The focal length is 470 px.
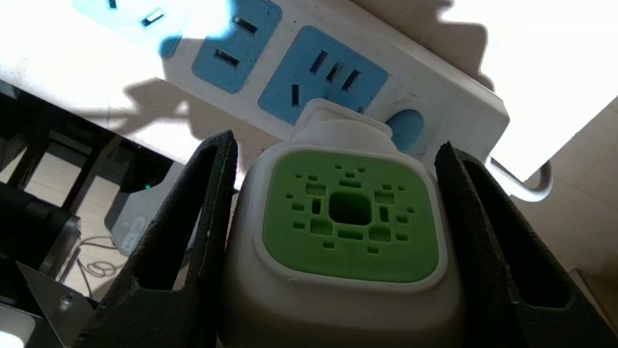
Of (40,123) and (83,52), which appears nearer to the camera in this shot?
(83,52)

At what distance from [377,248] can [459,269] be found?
0.019 m

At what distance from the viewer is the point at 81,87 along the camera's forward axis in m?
0.210

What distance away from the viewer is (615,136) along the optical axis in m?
1.153

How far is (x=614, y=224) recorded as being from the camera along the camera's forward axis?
129.6 centimetres

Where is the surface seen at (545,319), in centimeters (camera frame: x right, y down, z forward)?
(3.5, 2.2, 7.0)

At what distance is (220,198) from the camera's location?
3.71 inches

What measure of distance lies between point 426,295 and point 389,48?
4.51 inches

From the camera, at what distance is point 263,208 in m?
0.088

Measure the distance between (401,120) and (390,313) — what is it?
0.382ft

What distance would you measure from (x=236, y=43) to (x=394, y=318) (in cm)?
12.8

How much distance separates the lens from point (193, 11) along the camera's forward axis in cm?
16.8

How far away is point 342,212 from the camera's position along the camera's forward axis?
9.3cm

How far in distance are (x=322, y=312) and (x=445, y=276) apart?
24 mm

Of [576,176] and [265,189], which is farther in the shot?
[576,176]

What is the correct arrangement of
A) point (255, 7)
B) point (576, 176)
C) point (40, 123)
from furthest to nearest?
point (576, 176)
point (40, 123)
point (255, 7)

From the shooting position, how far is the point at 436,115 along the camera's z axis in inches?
7.27

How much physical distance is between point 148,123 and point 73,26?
0.053 meters

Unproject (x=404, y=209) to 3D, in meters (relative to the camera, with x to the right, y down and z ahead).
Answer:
(0.018, 0.007, 0.090)

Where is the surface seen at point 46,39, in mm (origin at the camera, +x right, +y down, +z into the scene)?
(-111, -57, 193)

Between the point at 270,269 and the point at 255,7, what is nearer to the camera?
the point at 270,269

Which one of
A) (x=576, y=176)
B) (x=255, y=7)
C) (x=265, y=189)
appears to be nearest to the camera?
(x=265, y=189)

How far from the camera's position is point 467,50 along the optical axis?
0.194 meters
